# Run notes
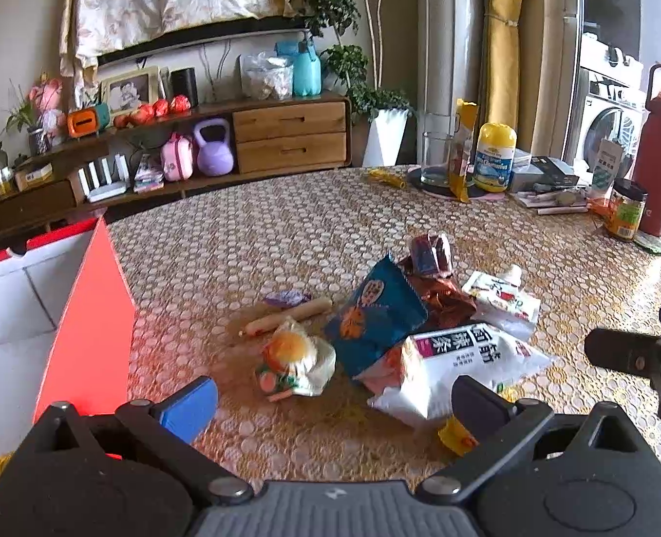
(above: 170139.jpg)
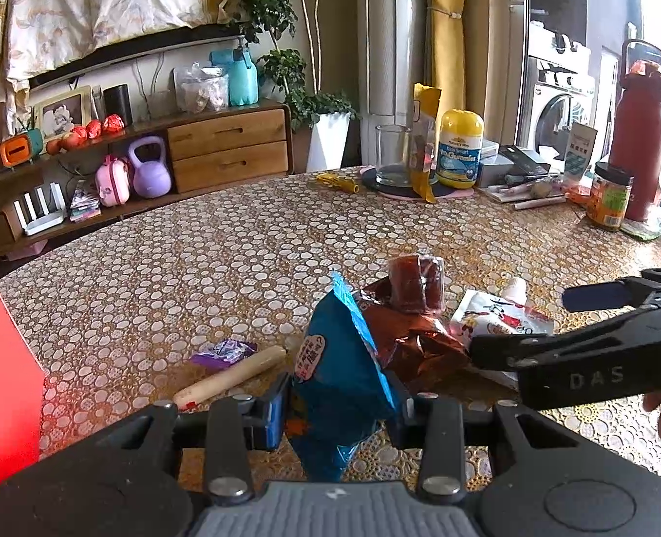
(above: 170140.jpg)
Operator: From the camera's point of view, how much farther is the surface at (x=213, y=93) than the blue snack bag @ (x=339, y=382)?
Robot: 119.7 cm.
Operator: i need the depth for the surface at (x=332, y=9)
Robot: 138.9 cm.
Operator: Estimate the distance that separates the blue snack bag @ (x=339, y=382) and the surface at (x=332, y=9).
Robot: 178.2 cm.
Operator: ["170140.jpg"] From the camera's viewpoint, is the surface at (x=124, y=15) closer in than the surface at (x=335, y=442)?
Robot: No.
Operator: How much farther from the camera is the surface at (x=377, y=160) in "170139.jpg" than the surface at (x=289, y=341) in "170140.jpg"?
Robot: 141.6 cm.
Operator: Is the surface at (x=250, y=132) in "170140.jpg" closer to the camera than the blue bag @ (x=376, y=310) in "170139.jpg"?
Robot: No.
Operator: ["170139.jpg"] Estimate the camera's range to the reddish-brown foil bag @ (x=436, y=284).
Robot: 26.2 cm.
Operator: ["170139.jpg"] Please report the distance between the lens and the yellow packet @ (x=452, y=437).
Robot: 19.6 cm.
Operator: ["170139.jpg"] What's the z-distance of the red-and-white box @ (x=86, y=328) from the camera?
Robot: 19.1 cm.
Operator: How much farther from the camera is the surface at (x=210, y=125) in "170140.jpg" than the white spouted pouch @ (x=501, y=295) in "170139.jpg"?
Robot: 105.1 cm.
